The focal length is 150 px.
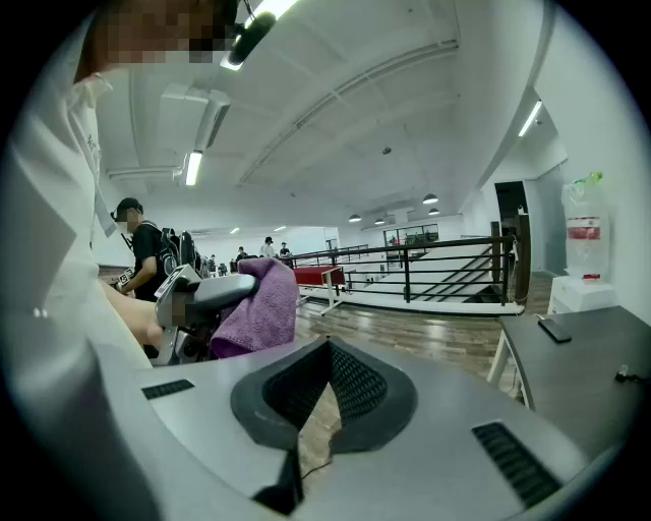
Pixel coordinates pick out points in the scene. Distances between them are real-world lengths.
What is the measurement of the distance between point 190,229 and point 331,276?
12.549 feet

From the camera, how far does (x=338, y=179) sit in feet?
14.523

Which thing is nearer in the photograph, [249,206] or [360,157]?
[360,157]

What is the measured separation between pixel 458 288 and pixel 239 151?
222.02 inches

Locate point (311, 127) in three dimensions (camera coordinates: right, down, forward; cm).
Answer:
(-33.0, -265.9, 245.5)

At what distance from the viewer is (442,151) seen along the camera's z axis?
2.933m

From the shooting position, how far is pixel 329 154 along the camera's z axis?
3302 millimetres

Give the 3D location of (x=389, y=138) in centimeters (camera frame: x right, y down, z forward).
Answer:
(138.4, -282.0, 282.0)

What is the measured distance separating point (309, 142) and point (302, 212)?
2.465m

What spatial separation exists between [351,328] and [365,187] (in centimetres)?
471.2

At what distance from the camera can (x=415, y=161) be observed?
11.564ft

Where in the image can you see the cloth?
[261, 306]

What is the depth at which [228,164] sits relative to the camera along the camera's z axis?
9.379ft

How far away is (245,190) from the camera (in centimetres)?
395.3

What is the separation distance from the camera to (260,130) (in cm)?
221.2

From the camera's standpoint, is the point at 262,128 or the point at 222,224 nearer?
the point at 262,128

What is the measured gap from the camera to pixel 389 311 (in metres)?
2.286

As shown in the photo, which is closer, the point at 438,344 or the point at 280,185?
the point at 438,344
